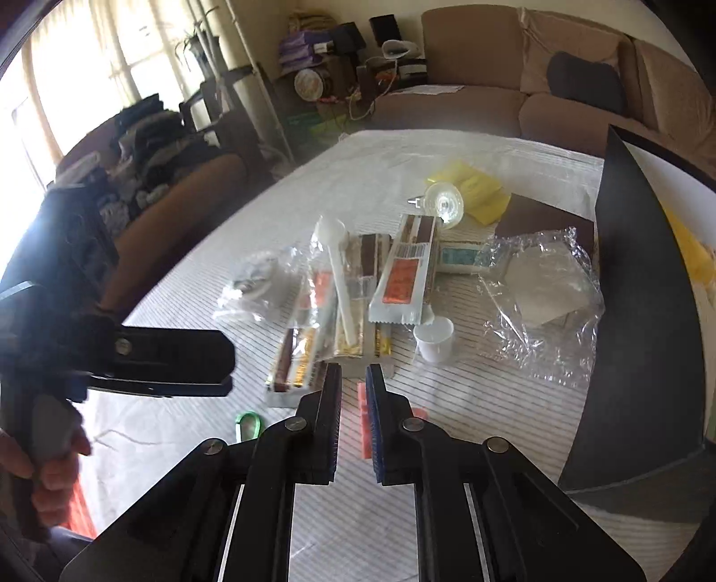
Camera-to-point column 543, row 451 range (cm)? Digits only.
Answer:
11.6
Give me the depth of point column 192, row 421. Answer in cm. Digits only.
Answer:
19.3
What's the depth of point column 303, row 463 in this frame (cm)? Digits only.
Answer:
6.6
Verify: point column 235, row 94 has smaller depth from the camera than point column 555, row 346. Reply YES or NO.
Answer:
NO.
